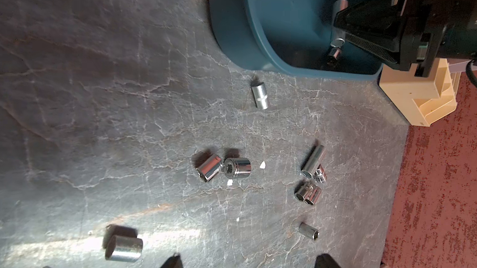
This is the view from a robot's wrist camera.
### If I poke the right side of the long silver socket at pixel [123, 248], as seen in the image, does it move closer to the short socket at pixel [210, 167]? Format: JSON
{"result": "no"}

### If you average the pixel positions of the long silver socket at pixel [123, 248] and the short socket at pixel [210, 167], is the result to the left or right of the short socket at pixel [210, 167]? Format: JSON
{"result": "left"}

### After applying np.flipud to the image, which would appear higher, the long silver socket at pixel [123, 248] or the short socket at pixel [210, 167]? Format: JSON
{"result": "the long silver socket"}

